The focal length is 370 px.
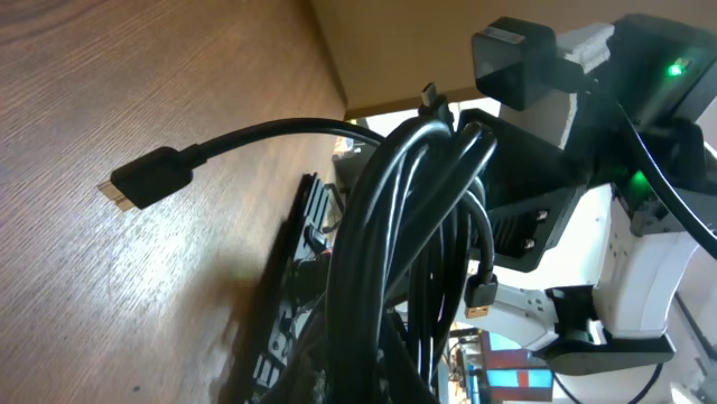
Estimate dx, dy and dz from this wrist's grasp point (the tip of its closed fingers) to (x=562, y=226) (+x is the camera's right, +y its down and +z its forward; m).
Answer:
(0.121, -0.020, 0.117)

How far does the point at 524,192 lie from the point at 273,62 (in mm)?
475

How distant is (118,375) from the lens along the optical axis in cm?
26.3

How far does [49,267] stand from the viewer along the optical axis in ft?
0.759

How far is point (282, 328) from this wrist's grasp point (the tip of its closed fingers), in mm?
362

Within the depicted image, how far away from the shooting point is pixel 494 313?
0.422 metres

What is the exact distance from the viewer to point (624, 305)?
375 millimetres

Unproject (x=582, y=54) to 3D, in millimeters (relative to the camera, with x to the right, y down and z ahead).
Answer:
(126, -83, 203)

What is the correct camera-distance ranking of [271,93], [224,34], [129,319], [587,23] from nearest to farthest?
[129,319] → [224,34] → [271,93] → [587,23]

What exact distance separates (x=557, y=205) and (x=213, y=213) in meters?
0.322

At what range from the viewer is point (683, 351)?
11.192ft

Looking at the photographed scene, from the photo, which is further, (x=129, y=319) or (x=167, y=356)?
(x=167, y=356)

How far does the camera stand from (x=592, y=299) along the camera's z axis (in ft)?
1.453

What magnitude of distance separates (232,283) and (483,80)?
0.321 metres

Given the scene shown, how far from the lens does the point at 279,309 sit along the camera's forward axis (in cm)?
43.0

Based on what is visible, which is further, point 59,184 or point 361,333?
point 59,184

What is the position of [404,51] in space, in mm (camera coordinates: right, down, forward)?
(102, -335, 804)

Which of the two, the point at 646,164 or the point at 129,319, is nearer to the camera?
the point at 646,164

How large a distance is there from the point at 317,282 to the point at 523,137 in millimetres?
307

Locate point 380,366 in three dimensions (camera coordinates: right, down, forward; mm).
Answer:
(4, 33, 73)

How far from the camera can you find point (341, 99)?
855mm

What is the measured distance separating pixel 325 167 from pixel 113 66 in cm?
43.1

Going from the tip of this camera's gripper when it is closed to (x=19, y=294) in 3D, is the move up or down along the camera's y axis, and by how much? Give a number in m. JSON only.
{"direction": "down", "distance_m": 0.021}

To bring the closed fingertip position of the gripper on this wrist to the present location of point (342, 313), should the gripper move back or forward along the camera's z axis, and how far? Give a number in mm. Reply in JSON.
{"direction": "back", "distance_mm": 24}

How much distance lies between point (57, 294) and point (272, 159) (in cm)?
31.5

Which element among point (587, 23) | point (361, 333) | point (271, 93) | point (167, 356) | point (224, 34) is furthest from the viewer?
point (587, 23)

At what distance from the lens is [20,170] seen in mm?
223
